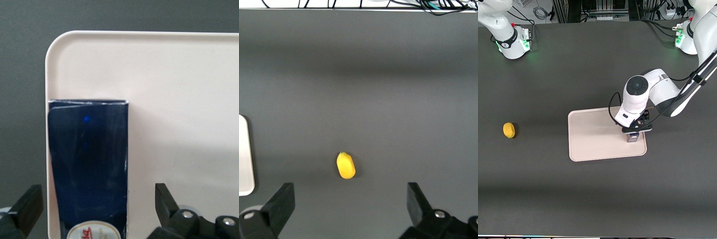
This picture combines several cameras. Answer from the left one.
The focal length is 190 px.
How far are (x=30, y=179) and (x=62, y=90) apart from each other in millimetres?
114

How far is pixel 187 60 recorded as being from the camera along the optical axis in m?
0.212

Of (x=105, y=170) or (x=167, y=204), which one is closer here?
(x=167, y=204)

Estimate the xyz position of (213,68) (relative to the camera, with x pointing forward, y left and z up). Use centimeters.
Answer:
(21.3, -10.2, 5.5)

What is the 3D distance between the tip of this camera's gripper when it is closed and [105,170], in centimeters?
1.3

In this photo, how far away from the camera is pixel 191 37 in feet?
0.688

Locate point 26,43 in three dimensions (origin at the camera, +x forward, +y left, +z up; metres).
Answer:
(0.212, 0.104, 0.084)

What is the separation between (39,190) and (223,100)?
202 millimetres

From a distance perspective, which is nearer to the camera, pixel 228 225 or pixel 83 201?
pixel 228 225

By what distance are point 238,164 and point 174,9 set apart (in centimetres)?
18.4

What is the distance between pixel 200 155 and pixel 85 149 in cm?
13.5

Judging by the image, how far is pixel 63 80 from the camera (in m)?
0.213

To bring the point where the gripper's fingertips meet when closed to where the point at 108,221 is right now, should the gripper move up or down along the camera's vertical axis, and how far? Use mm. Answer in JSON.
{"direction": "down", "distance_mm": 35}

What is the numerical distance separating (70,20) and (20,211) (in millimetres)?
191

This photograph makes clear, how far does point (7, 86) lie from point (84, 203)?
0.157 m

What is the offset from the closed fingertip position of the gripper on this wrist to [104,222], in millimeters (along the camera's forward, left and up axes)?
(6, -6, -36)

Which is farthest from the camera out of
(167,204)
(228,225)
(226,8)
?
(226,8)

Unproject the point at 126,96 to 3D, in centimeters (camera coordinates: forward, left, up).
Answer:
(21.5, -0.8, 2.6)

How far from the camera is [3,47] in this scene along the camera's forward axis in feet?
0.694

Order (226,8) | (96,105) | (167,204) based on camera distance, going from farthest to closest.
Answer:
(226,8) > (96,105) > (167,204)

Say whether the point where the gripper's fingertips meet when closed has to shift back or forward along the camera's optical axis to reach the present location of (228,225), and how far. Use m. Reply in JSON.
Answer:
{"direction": "back", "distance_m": 0.070}

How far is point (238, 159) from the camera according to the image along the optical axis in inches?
8.66

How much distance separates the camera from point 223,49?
211mm

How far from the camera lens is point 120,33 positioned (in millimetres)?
209

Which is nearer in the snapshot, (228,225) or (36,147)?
(228,225)

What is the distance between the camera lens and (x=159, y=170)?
0.732 feet

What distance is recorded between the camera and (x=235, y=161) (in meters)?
0.220
